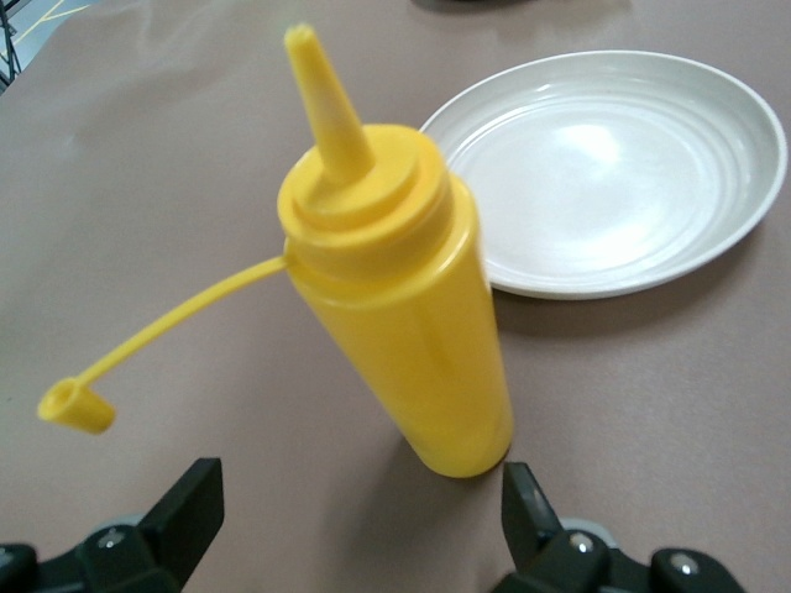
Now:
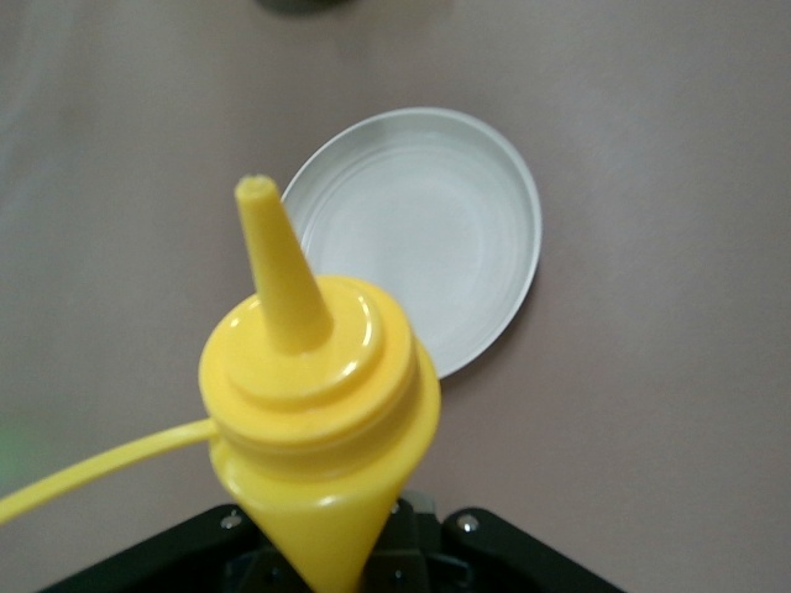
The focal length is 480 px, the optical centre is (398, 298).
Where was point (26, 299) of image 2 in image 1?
[90, 217]
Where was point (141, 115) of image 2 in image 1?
[273, 77]
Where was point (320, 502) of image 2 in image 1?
moved
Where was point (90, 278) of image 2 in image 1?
[171, 201]
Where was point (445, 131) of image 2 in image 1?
[636, 81]
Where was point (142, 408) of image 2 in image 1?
[193, 330]
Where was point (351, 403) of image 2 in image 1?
moved
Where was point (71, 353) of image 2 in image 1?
[121, 269]
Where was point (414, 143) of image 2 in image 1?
[595, 93]
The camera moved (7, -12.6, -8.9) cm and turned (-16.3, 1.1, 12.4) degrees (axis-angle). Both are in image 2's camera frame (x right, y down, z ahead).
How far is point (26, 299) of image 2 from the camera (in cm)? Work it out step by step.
In image 1: (90, 217)
Lens distortion: small
Corrected for the turn = (90, 217) rotated by (16.3, -1.1, -12.4) degrees = (27, 143)
Shift in y = 143 - 299 = -156 px
Pixels from centre = 143 - 298 = -155 px
Depth = (focal length · move down - pixels from centre · move ahead) / shift = (480 · (-12.6) - (-155) · (-8.9)) / (-156) = (-6048 - 1379.5) / (-156) = -7427.5 / (-156) = 47.6 cm
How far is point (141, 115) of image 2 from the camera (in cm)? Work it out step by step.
In image 1: (273, 77)
Lens distortion: small
Corrected for the turn = (273, 77) rotated by (16.3, -1.1, -12.4) degrees = (168, -77)
Shift in y = -77 - 115 = -192 px
Pixels from centre = -77 - 298 = -375 px
Depth = (focal length · move down - pixels from centre · move ahead) / shift = (480 · (-12.6) - (-375) · (-8.9)) / (-192) = (-6048 - 3337.5) / (-192) = -9385.5 / (-192) = 48.9 cm
